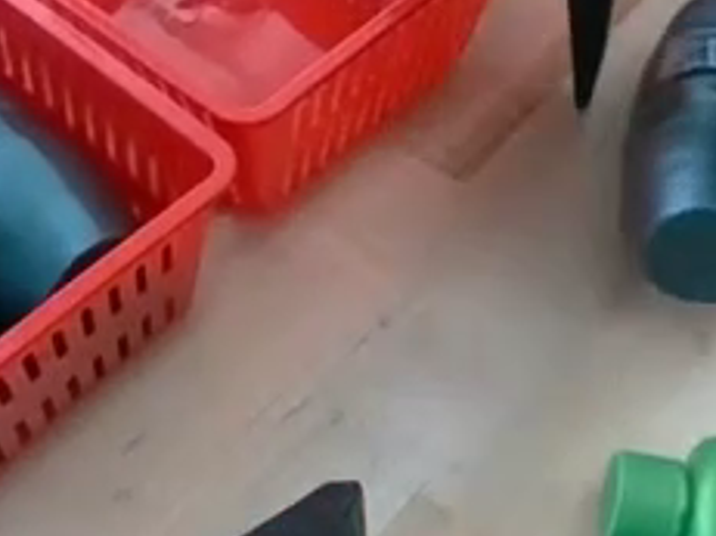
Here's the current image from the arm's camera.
Q1. Depth estimate for the surface at <571, 379>, please. Answer in a sentence.
A1. I'd say 24.9 cm.

Q2. Depth estimate for the surface at <485, 497>, please. Answer in a sentence.
A2. I'd say 23.1 cm.

Q3. Depth estimate for the surface at <658, 475>, please. Answer in a sentence.
A3. I'd say 21.3 cm.

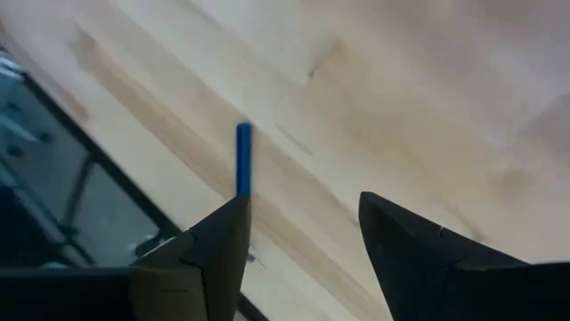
Q4. Depth estimate for the surface at <230, 162>, please. Answer in a sentence.
A4. I'd say 25.2 cm.

Q5. Depth estimate for the surface at <467, 283>, please. Answer in a sentence.
A5. I'd say 5.4 cm.

Q6. Depth estimate for the surface at <92, 106>, please. Answer in a sentence.
A6. I'd say 31.5 cm.

